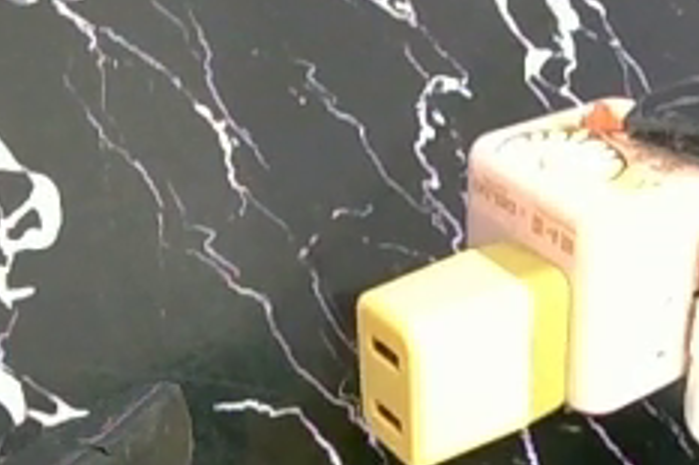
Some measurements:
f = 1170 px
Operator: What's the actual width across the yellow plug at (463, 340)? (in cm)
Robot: Best guess: 5.2cm.
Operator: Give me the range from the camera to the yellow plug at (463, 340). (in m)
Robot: That's 0.258m.
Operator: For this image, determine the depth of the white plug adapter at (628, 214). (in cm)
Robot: It's roughly 26.5cm from the lens.
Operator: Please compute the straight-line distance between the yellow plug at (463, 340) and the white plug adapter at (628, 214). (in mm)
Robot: Approximately 47mm.
